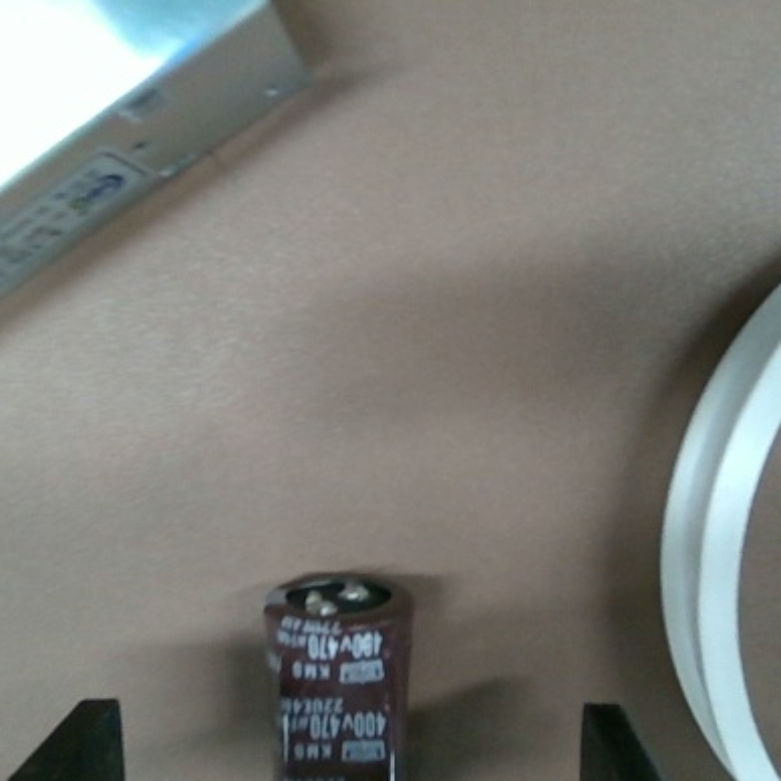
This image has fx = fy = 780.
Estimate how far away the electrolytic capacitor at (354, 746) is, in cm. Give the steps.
Real size ≈ 2.4 cm
Endpoints: (278, 746), (403, 746)
Apparent size = 403 - 278 = 125 px
Distance = focal length × real size / apparent size = 780 × 2.4 / 125 = 15.0 cm
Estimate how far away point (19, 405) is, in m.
0.167
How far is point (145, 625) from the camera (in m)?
0.173
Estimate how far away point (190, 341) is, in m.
0.163
